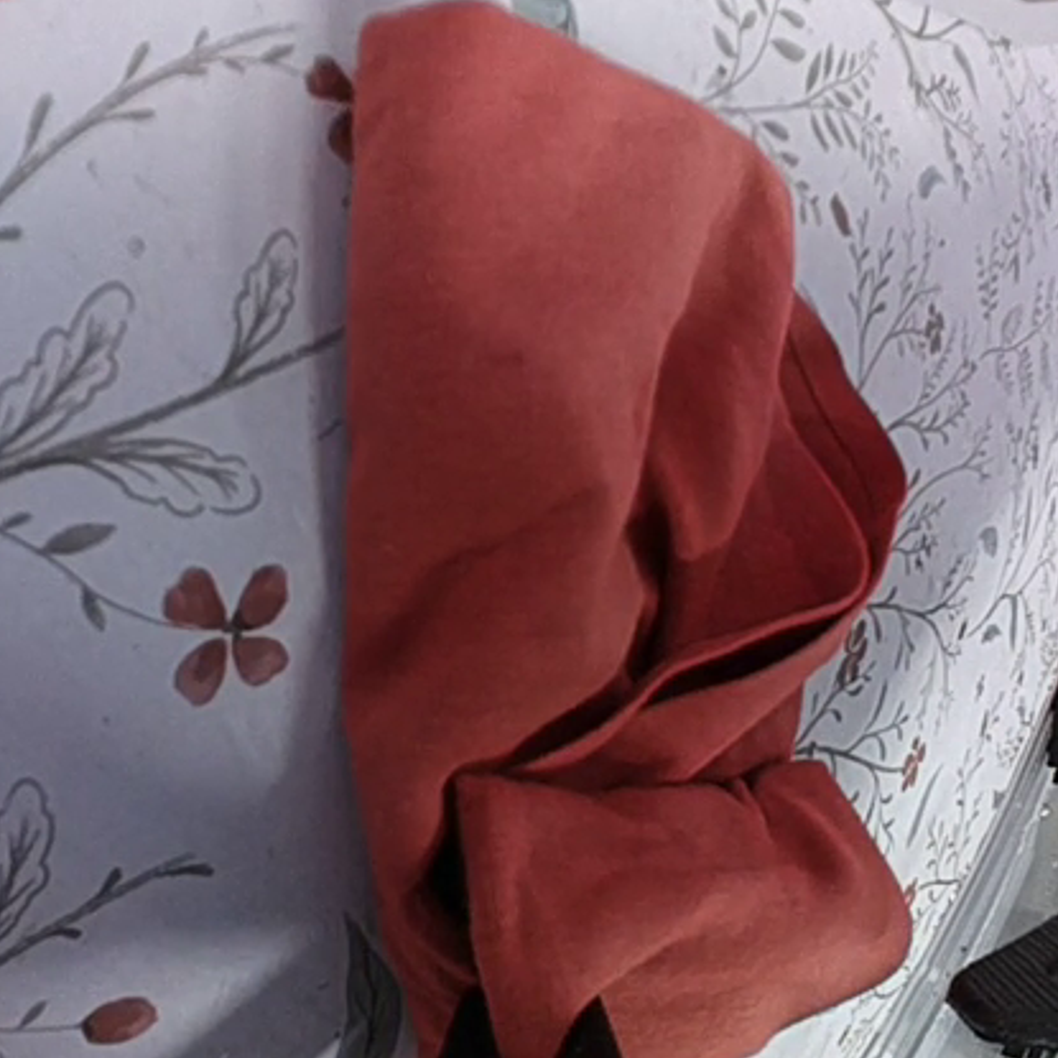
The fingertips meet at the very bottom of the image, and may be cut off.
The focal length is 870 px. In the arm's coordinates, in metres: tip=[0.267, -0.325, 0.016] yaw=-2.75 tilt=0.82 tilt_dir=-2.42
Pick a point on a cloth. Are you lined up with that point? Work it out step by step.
Cloth: pixel (628, 483)
Spot straight below the gripper: (438, 968)
Error right in the image ≈ 0.013 m
Error up in the image ≈ 0.062 m
Image right, in the arm's axes = (cos(yaw), sin(yaw)) = (cos(-2.75), sin(-2.75)) = (-0.924, -0.382)
Image up, in the arm's axes = (-sin(yaw), cos(yaw)) = (0.382, -0.924)
Move = error right × image right + error up × image up = 0.013 × (-0.924, -0.382) + 0.062 × (0.382, -0.924) = (0.012, -0.062) m
New position = tip + move = (0.267, -0.325) + (0.012, -0.062) = (0.279, -0.387) m
Distance to move = √(0.012² + (-0.062)²) = 0.063 m
Lined up (within 0.02 m)? 0.063 ≥ 0.02, so no
